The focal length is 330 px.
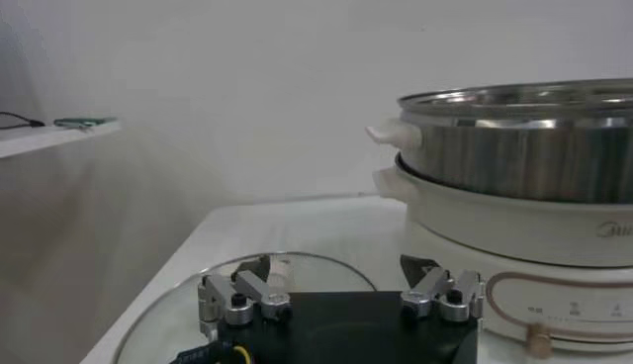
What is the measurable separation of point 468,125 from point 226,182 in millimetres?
560

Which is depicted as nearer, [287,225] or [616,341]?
[616,341]

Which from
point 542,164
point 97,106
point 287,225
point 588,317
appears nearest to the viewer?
point 542,164

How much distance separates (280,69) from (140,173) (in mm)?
382

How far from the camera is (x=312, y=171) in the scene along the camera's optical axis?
70.5 centimetres

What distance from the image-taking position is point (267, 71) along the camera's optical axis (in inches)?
25.28

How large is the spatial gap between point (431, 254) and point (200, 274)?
320 mm

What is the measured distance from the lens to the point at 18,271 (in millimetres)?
794

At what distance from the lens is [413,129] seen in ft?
1.027

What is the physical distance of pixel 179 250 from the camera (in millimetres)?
540

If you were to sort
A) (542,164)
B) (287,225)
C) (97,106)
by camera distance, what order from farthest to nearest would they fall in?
1. (97,106)
2. (287,225)
3. (542,164)

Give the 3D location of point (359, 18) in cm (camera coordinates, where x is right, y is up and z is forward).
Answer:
(7.5, 31.4, 60.9)

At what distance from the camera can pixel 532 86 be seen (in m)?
0.442

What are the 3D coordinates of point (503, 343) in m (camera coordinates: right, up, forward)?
(0.174, -0.149, 0.303)

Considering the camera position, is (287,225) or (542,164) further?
(287,225)

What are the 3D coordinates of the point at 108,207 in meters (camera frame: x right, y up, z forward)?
(-0.485, -0.051, 0.739)

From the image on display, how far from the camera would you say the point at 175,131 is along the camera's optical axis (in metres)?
0.681

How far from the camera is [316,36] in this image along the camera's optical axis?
0.620 m

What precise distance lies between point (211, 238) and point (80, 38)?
0.473 m

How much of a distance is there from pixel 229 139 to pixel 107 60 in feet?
0.924

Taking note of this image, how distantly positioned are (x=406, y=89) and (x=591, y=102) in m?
0.455

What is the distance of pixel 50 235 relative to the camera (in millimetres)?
763

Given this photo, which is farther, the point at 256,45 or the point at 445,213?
the point at 256,45
